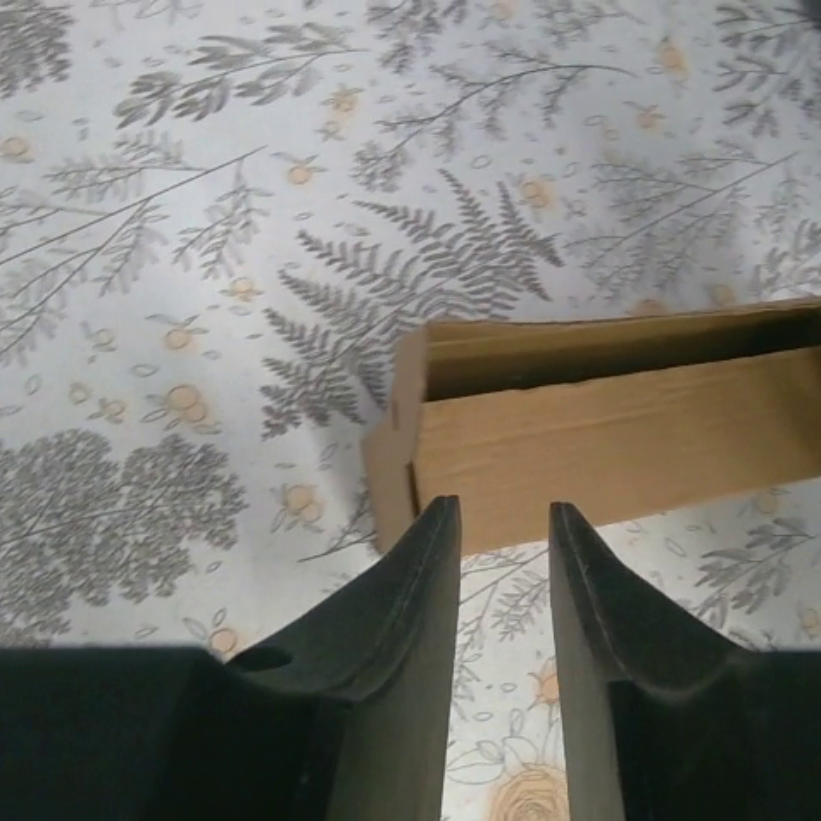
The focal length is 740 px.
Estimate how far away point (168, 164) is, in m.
0.304
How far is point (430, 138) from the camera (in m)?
0.342
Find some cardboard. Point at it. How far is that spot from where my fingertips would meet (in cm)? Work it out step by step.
Where the fingertips would meet: at (508, 515), depth ≈ 14.9 cm
Cardboard: at (635, 418), depth ≈ 24.7 cm
Forward = object depth - fingertip depth = 24.7 - 14.9 = 9.8 cm
Right of the fingertips ≈ 4.1 cm
Down from the fingertips ≈ -2.0 cm
Straight-line distance = √(forward² + right² + down²) = √(9.8² + 4.1² + (-2.0)²) = 10.8 cm
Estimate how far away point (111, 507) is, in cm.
27.9
